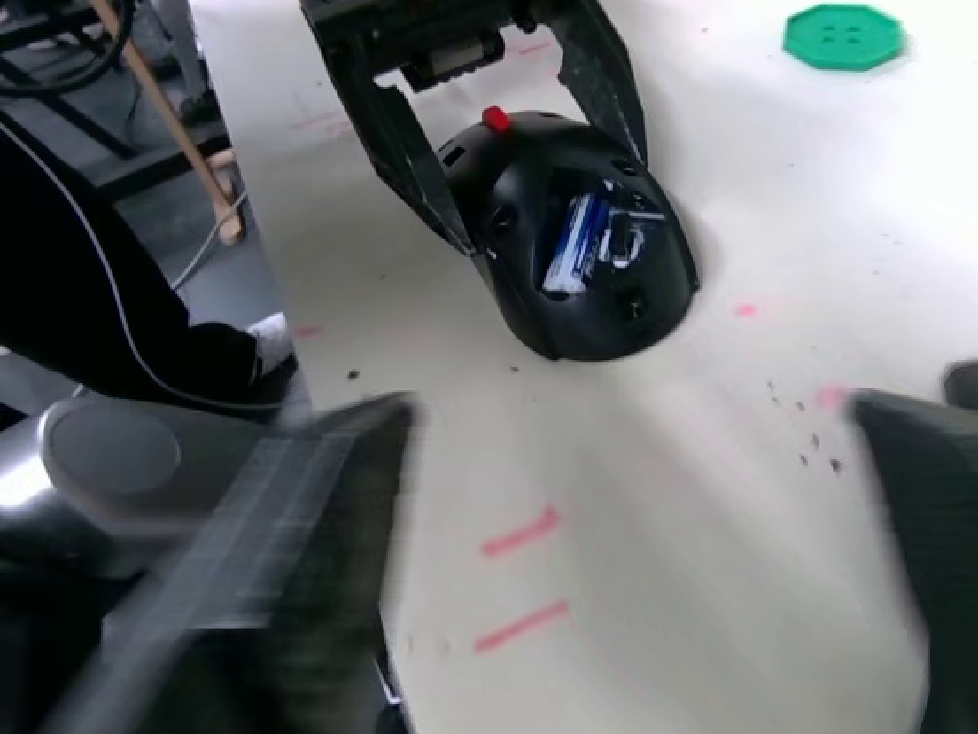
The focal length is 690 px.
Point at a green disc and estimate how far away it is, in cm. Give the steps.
Position in the image: (860, 38)
Opposite edges: (785, 34), (902, 40)
Apparent size = sqrt((902 - 785)**2 + (40 - 34)**2) = 117 px
Real size ~ 4.5 cm
Distance from the camera = focal length * real size / apparent size = 690 * 4.5 / 117 = 26.5 cm
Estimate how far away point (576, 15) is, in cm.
21.4
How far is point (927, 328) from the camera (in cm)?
18.7
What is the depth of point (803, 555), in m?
0.154
